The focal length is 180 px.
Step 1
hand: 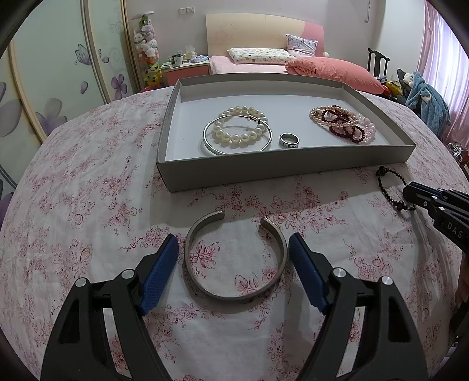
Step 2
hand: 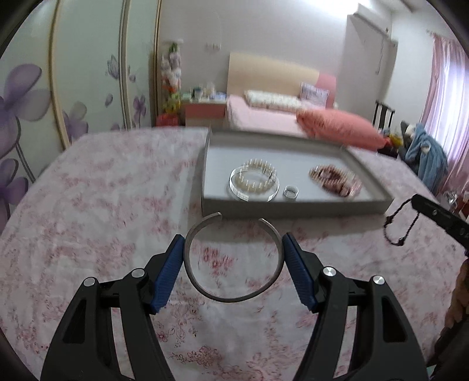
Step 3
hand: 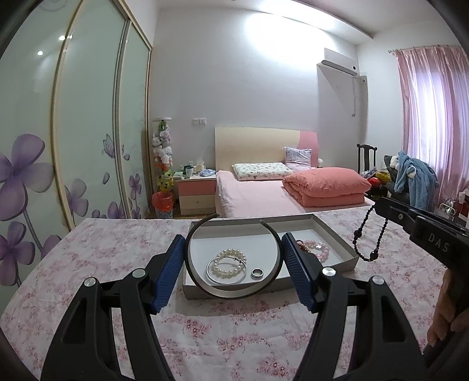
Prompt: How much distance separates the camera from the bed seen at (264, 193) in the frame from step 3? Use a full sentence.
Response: From the lens, the bed seen at (264, 193) in the frame from step 3 is about 63.9 inches away.

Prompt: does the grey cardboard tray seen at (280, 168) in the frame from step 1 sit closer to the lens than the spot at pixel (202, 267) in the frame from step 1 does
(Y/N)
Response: N.

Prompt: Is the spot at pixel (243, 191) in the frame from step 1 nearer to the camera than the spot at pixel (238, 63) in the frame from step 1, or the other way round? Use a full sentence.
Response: Of the two, the spot at pixel (238, 63) in the frame from step 1 and the spot at pixel (243, 191) in the frame from step 1, the one nearest the camera is the spot at pixel (243, 191) in the frame from step 1.

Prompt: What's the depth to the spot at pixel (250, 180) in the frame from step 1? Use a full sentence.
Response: Along the camera's viewing axis, the spot at pixel (250, 180) in the frame from step 1 is 6.1 inches out.

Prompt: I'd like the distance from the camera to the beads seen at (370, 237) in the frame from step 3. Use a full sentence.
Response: The beads seen at (370, 237) in the frame from step 3 sits 15.1 inches from the camera.

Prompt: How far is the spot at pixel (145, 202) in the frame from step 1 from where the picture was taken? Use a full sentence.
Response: From the lens, the spot at pixel (145, 202) in the frame from step 1 is about 5.6 inches away.

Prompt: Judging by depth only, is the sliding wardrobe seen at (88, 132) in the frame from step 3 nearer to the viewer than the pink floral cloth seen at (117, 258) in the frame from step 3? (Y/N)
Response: N.

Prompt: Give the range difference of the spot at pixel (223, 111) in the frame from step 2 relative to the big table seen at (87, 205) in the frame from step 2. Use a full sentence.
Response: From the viewpoint, the spot at pixel (223, 111) in the frame from step 2 is farther than the big table seen at (87, 205) in the frame from step 2 by approximately 65.1 inches.

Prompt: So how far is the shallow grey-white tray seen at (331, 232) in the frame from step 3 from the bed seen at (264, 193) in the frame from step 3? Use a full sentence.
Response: The segment joining the shallow grey-white tray seen at (331, 232) in the frame from step 3 and the bed seen at (264, 193) in the frame from step 3 has a length of 49.1 inches.

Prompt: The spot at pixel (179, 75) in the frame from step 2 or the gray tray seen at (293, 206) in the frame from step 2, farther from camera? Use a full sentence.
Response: Comparing the spot at pixel (179, 75) in the frame from step 2 with the gray tray seen at (293, 206) in the frame from step 2, the object at greater depth is the spot at pixel (179, 75) in the frame from step 2.

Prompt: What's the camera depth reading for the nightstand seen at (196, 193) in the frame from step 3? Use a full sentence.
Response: From where the picture was taken, the nightstand seen at (196, 193) in the frame from step 3 is about 82.6 inches away.

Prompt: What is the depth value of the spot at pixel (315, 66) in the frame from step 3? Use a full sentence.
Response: Relative to the camera, the spot at pixel (315, 66) in the frame from step 3 sits at a depth of 84.6 inches.

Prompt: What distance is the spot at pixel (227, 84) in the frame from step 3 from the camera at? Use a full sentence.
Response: The spot at pixel (227, 84) in the frame from step 3 sits 82.6 inches from the camera.

